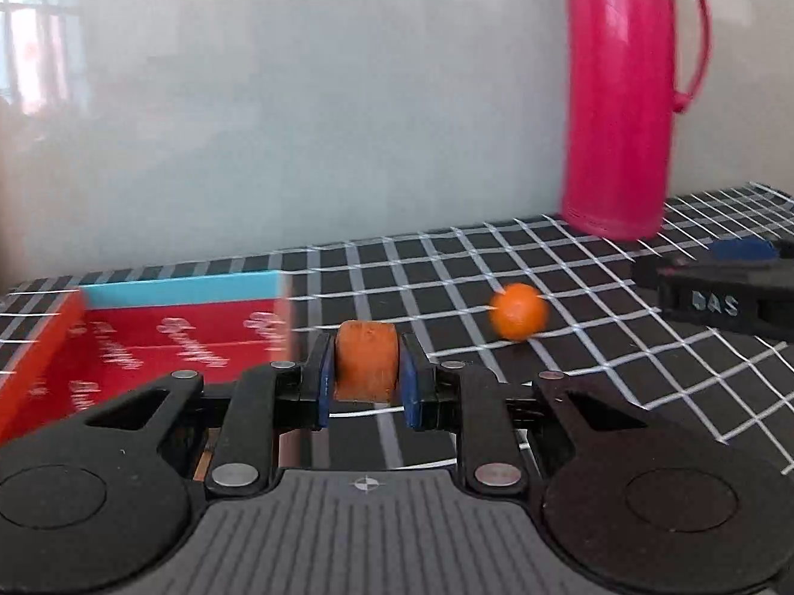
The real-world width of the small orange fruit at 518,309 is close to 40 millimetres.
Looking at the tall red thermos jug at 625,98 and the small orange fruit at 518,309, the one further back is the tall red thermos jug.
